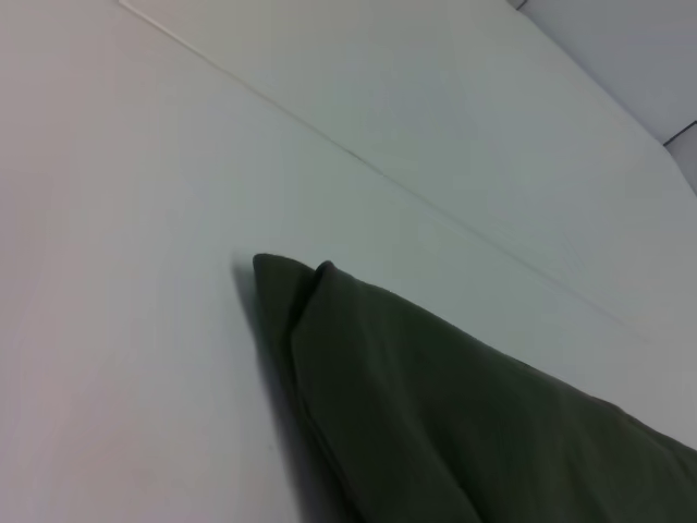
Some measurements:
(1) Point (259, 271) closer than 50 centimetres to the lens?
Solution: yes
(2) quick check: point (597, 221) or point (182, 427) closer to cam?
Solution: point (182, 427)
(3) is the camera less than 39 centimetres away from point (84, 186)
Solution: yes
